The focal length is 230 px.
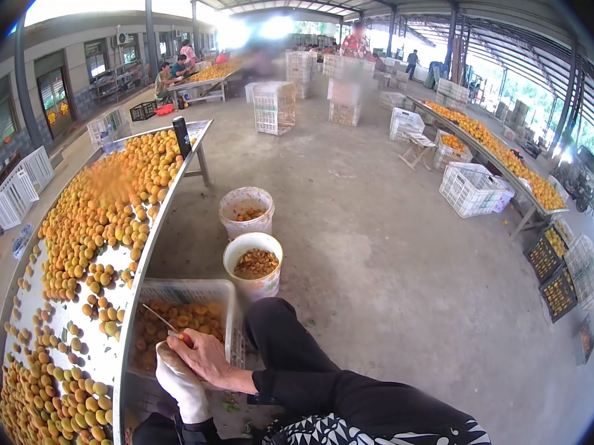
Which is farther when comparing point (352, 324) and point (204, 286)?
point (352, 324)

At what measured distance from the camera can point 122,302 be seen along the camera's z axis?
0.50m

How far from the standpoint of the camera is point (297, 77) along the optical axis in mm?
2843

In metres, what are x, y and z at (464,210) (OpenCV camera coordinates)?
(1.193, -0.106, 1.314)

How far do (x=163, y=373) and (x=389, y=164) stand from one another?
2.01m

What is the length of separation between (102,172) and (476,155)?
378.9 cm

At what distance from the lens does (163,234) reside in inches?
50.92

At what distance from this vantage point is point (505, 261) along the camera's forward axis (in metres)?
1.05

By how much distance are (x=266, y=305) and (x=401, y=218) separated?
3.742 feet

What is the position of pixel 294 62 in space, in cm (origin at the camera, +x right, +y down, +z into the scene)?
(-2.9, -225.4, 262.8)

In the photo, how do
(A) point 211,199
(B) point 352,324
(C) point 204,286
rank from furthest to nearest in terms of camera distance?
(A) point 211,199
(B) point 352,324
(C) point 204,286

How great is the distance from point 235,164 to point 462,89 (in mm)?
3585

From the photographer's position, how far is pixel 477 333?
2.441 ft

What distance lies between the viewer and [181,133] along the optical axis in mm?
962

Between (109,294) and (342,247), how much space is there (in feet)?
3.56

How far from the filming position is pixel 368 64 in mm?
2025

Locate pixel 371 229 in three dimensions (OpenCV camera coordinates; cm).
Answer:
(44.1, 4.1, 129.8)

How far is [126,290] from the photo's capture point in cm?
52.2

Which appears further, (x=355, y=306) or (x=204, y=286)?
(x=355, y=306)

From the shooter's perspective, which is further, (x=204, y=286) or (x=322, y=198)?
(x=322, y=198)

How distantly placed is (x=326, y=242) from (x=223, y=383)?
0.98 meters

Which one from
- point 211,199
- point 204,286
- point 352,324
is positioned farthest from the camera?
point 211,199

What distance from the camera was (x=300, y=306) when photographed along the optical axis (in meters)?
0.95
